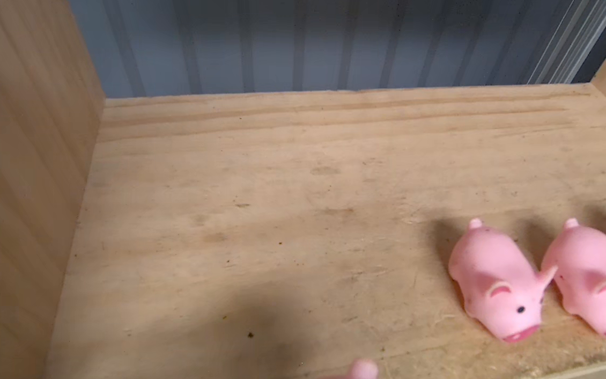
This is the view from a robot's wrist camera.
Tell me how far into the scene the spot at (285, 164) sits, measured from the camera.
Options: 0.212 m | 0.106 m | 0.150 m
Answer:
0.212 m
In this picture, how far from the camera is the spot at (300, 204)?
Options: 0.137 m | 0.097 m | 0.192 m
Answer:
0.192 m
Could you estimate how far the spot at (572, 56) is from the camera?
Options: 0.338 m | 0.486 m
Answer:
0.486 m
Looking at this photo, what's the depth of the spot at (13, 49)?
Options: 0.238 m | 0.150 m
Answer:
0.150 m
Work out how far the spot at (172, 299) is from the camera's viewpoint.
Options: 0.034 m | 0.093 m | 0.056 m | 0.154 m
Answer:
0.154 m
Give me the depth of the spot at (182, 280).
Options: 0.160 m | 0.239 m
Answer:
0.160 m
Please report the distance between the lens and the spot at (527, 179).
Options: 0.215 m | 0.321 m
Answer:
0.215 m
